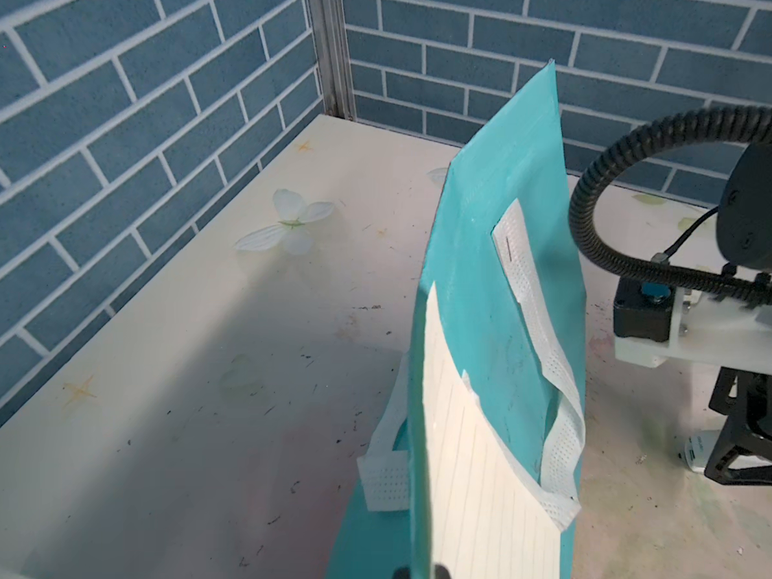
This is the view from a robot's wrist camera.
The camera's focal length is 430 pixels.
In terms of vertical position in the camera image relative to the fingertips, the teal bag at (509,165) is further up.
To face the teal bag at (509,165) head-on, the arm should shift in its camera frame up.
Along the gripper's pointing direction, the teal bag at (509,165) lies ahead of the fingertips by 123mm.
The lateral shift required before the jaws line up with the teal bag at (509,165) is 36mm to the right.
